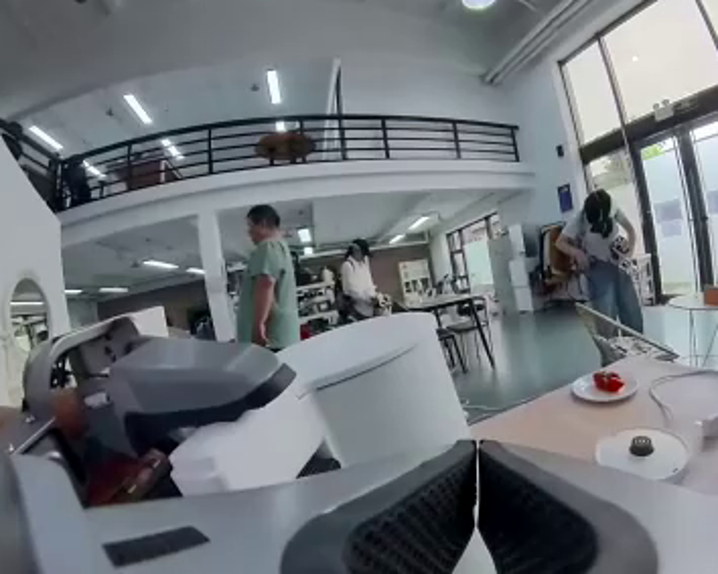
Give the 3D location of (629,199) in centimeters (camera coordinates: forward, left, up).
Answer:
(306.1, -366.5, 131.4)

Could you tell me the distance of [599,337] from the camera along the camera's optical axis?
1.058 metres

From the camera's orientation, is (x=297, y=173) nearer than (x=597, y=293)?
No

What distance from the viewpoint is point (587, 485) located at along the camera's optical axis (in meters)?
0.055

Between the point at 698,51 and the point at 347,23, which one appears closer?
the point at 698,51

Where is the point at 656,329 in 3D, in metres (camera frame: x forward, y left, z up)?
(2.177, -3.048, -0.468)

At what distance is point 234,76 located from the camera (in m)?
4.499

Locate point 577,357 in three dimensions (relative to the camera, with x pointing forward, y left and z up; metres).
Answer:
(2.333, -2.003, -0.699)

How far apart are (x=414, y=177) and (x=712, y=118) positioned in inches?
166.48

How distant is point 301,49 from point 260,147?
5.595 feet

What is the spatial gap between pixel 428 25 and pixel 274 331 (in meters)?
5.599

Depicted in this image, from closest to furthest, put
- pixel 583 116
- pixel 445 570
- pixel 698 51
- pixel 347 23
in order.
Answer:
pixel 445 570
pixel 698 51
pixel 583 116
pixel 347 23

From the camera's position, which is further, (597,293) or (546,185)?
(546,185)

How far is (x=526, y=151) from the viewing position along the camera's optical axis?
15.202 ft

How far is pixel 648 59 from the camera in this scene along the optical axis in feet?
7.371

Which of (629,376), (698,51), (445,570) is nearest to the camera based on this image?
(445,570)

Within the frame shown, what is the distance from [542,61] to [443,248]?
397.8 cm

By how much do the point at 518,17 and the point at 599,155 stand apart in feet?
9.529

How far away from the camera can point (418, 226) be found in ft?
20.135

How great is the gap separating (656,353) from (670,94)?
12.985 ft

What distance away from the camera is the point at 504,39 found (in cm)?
423.3

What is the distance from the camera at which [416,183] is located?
4.639 m

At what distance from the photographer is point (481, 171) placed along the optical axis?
466.3cm
